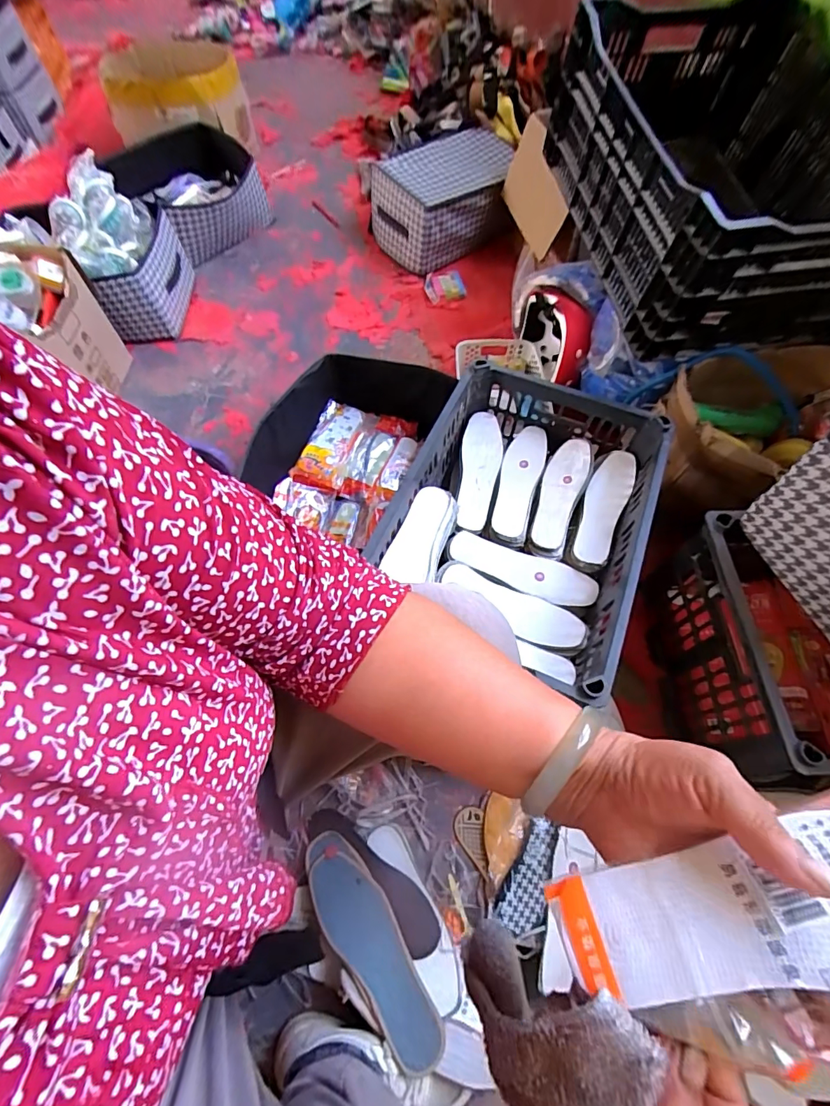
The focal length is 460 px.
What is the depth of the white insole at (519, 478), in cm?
80.1
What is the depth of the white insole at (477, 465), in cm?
81.2
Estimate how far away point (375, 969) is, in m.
0.607
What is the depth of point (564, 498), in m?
0.761
